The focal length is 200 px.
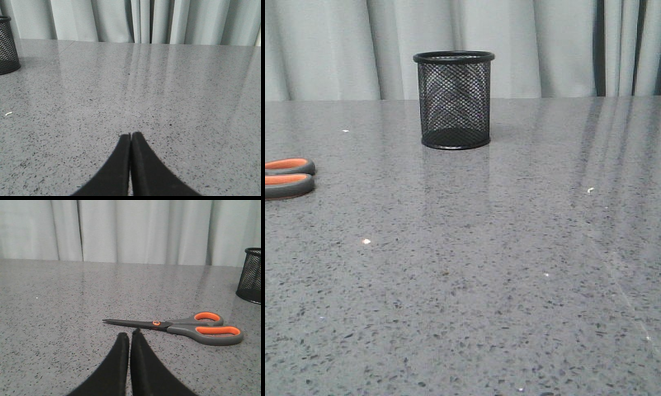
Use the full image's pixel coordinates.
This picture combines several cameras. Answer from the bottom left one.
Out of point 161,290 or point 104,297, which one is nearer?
point 104,297

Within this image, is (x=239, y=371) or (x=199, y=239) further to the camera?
(x=199, y=239)

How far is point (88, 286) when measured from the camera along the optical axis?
44.4 centimetres

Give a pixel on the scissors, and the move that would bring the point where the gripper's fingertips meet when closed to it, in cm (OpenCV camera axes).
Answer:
[183,328], offset (7.6, 2.1, 17.1)

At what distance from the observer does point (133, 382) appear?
0.100 metres

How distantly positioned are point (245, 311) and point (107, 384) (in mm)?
374

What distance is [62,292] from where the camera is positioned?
411mm

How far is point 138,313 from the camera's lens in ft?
1.121

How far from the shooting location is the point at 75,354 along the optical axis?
0.794 ft

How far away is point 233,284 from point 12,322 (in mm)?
477

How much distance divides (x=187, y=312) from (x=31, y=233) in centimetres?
48.9

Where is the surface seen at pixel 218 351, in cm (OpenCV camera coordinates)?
(11.3, 8.0, 26.1)

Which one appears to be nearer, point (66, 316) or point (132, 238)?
point (66, 316)

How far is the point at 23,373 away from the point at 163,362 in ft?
0.501

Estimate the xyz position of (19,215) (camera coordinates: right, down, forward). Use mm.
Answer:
(-309, -206, 565)

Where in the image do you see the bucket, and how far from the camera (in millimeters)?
(249, 275), 405 millimeters

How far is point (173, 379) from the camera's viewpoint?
0.071 meters

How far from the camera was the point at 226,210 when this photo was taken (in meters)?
0.609

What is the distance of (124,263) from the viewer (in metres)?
0.640
